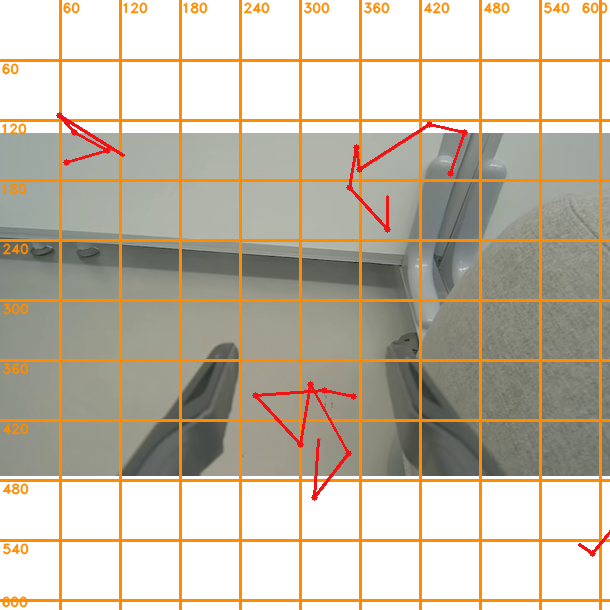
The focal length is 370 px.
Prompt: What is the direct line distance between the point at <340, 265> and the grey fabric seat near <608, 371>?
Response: 582mm

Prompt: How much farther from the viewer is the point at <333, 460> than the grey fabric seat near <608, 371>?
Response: 277mm more distance.

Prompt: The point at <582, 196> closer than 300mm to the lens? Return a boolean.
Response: true

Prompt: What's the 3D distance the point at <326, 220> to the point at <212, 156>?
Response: That's roughly 189mm.

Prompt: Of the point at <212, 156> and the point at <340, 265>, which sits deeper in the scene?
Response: The point at <340, 265>, I'd say.

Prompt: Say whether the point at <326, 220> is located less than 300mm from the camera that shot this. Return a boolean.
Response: false

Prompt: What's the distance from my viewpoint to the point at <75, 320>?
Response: It's roughly 565mm from the lens.

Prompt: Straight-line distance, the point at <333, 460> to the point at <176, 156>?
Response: They're about 458mm apart.

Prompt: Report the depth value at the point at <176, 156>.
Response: Around 530mm.

